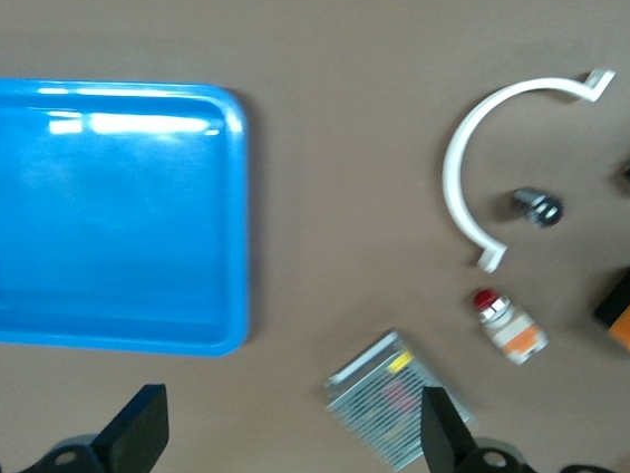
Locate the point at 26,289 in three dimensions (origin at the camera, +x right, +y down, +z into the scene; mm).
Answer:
(-315, 58, 471)

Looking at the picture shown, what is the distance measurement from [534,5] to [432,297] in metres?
0.282

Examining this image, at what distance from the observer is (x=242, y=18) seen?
393 mm

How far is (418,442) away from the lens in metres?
0.445

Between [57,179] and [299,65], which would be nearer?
[299,65]

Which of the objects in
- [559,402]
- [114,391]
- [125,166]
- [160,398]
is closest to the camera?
[160,398]

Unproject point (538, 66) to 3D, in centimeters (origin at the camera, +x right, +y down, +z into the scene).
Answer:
(20.1, -15.3, 38.7)

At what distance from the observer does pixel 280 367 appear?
47.5 cm

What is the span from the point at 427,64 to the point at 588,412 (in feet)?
1.345

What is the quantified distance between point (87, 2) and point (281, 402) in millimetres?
443

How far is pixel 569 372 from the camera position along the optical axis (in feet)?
1.493

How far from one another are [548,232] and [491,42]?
0.615ft

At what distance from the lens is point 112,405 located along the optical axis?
1.642 ft

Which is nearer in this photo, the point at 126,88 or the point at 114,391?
the point at 126,88

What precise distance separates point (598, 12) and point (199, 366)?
1.699 ft

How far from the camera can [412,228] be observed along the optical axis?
0.429 m

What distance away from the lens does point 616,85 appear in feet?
1.268

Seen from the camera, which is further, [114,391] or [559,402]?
[114,391]

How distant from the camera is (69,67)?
1.356 ft

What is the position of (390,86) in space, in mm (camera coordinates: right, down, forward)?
(70, -138, 399)

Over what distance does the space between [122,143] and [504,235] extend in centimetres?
38.7

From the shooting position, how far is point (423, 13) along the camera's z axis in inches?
15.08

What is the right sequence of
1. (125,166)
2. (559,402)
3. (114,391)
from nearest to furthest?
(125,166) → (559,402) → (114,391)
